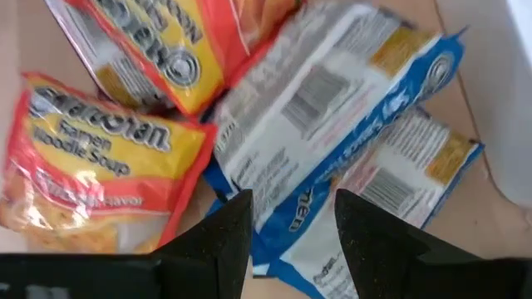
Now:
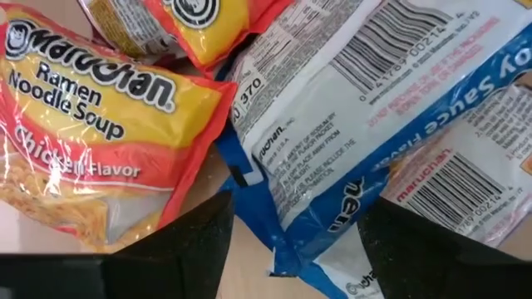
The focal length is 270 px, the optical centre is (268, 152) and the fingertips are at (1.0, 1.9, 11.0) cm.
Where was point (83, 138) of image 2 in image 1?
[96, 177]
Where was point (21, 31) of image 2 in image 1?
[44, 97]
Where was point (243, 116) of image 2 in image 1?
[223, 152]
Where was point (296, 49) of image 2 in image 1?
[259, 101]
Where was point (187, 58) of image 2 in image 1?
[176, 108]
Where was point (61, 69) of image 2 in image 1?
[79, 124]
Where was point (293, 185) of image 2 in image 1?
[261, 199]
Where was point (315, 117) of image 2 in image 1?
[273, 151]
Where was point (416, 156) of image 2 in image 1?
[355, 172]
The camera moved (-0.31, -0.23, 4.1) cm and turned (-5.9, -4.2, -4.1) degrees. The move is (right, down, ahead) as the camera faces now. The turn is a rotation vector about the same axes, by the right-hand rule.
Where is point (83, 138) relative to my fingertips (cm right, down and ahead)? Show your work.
Match in image 1: (96, 177)
Lens distortion: small
Corrected for the turn = (96, 177) rotated by (5.9, 4.2, 4.1) degrees = (123, 138)
Disparity in x = 123 − 83 = 40 px
Pixels from centre = 123 − 268 = -145 px
Depth = (focal length × move right − pixels from centre × move ahead) / disparity = (270 × (-0.31) − (-145) × 4.1) / 40 = (-83.7 − (-594.5)) / 40 = 510.8 / 40 = 12.8 cm
Right of the camera = (x − centre x) × depth / focal length = (83 − 268) × 12.8 / 270 = -8.8 cm
Down from the camera = (y − centre y) × depth / focal length = (138 − 152) × 12.8 / 270 = -0.7 cm
Offset = (right, down, depth) − fingertips = (-8.8, -0.7, 12.8) − (1.0, 1.9, 11.0) = (-9.8, -2.6, 1.8) cm
Between the fingers? no
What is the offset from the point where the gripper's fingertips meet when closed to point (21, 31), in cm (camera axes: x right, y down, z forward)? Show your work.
Match in image 1: (44, 97)
Lens distortion: small
Corrected for the turn = (44, 97) rotated by (5.9, 4.2, 4.1) degrees = (75, 56)
Disparity in x = 75 − 21 = 54 px
Pixels from centre = 75 − 268 = -193 px
Depth = (focal length × move right − pixels from centre × move ahead) / disparity = (270 × (-0.31) − (-193) × 4.1) / 54 = (-83.7 − (-791.3)) / 54 = 707.6 / 54 = 13.1 cm
Right of the camera = (x − centre x) × depth / focal length = (21 − 268) × 13.1 / 270 = -12.0 cm
Down from the camera = (y − centre y) × depth / focal length = (31 − 152) × 13.1 / 270 = -5.9 cm
Offset = (right, down, depth) − fingertips = (-12.0, -5.9, 13.1) − (1.0, 1.9, 11.0) = (-13.0, -7.8, 2.1) cm
Between the fingers? no
